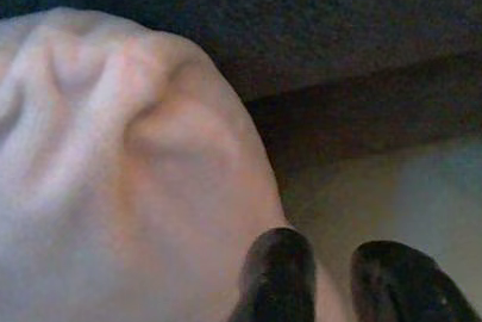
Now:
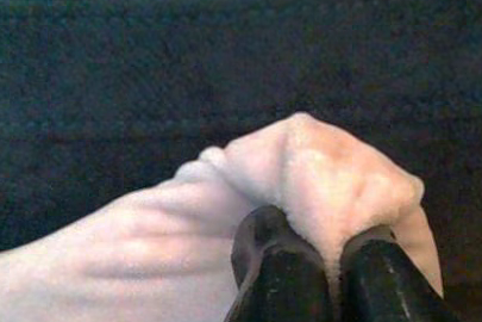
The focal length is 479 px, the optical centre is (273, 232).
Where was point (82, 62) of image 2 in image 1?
out of view
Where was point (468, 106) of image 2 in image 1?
out of view
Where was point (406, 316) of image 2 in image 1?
on the gripper
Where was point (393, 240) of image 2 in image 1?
on the gripper
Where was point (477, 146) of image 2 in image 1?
out of view
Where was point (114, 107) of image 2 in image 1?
out of view
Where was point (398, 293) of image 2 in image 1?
on the gripper
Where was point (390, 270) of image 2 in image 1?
on the gripper
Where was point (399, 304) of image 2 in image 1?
on the gripper
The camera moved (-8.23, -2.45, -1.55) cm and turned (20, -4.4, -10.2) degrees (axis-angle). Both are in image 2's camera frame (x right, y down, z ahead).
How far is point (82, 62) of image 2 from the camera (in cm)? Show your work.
Same point in image 1: out of view, so can't triangulate
Depth ~ 13.6 cm
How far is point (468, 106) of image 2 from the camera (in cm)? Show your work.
Same point in image 1: out of view, so can't triangulate
Depth ~ 13.7 cm
